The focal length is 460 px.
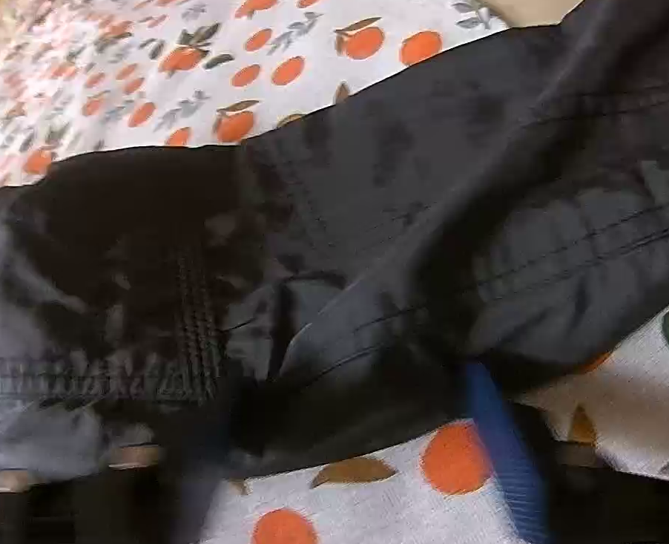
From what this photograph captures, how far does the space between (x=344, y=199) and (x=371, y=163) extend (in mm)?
17

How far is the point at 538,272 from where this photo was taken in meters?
0.103

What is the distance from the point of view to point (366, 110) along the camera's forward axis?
0.571ft

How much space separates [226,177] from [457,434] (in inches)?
5.27

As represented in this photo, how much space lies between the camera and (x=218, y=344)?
139 mm

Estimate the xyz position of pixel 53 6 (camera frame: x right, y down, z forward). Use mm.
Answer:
(-557, -503, 649)

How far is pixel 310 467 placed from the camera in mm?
127

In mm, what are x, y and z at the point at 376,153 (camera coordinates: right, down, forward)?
(15, -43, 163)

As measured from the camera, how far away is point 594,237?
9.9 cm

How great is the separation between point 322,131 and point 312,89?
4.0cm

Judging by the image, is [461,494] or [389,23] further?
[389,23]

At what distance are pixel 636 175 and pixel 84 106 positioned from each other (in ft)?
1.209

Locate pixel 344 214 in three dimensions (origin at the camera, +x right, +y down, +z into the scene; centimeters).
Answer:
(0.3, -2.0, 15.9)

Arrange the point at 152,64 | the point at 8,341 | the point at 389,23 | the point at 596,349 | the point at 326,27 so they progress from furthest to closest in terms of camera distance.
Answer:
the point at 152,64
the point at 326,27
the point at 389,23
the point at 8,341
the point at 596,349

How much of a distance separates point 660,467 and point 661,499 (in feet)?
0.137

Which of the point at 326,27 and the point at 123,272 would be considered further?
the point at 326,27

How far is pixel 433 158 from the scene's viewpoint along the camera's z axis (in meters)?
0.152

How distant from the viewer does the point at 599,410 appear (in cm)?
10.4

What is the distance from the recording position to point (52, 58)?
43.1 cm

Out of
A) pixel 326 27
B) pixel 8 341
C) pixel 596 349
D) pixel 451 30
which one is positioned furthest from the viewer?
pixel 326 27

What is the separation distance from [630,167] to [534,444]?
7.7 cm

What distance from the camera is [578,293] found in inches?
3.91

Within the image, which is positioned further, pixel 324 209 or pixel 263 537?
pixel 324 209
